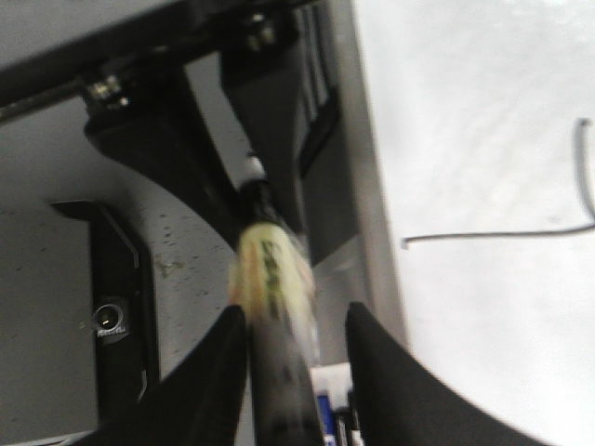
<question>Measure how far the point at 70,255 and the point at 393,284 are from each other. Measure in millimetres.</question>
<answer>689 millimetres.</answer>
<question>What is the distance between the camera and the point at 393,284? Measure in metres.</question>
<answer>0.272 metres.</answer>
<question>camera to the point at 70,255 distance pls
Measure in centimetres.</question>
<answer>79.0 centimetres.</answer>
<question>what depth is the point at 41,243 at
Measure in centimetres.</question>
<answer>71.0 centimetres.</answer>
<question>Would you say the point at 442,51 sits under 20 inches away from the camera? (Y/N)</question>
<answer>Y.</answer>
